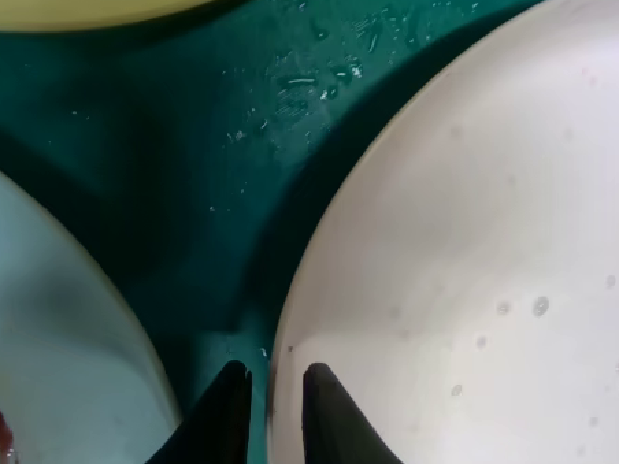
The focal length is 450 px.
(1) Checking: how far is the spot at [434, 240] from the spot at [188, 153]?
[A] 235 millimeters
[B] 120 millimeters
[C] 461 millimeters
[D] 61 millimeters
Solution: [D]
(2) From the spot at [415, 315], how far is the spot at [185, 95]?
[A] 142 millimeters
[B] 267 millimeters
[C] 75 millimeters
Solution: [C]
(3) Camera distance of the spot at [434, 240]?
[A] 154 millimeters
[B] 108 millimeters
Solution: [B]
